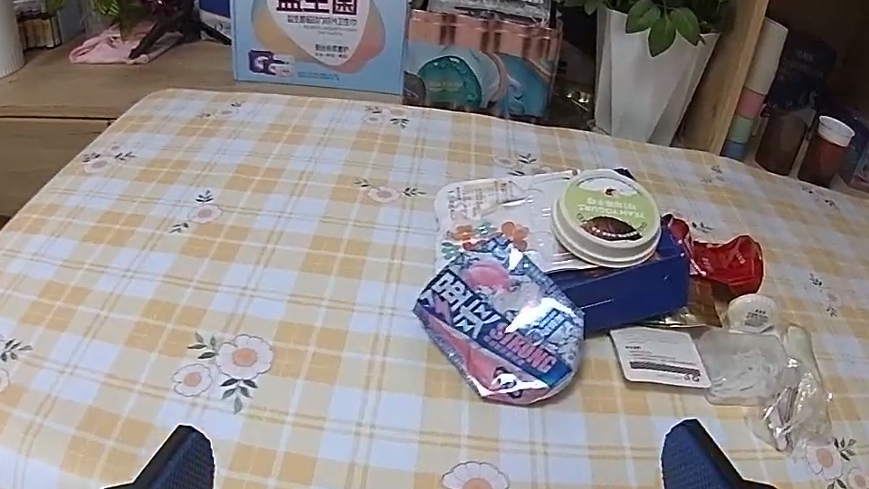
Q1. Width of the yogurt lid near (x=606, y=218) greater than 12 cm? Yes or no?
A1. No

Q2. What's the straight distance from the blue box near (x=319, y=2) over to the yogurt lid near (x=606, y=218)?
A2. It's about 54.6 cm.

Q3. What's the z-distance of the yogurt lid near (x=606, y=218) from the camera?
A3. The yogurt lid near (x=606, y=218) sits about 40.2 cm away.

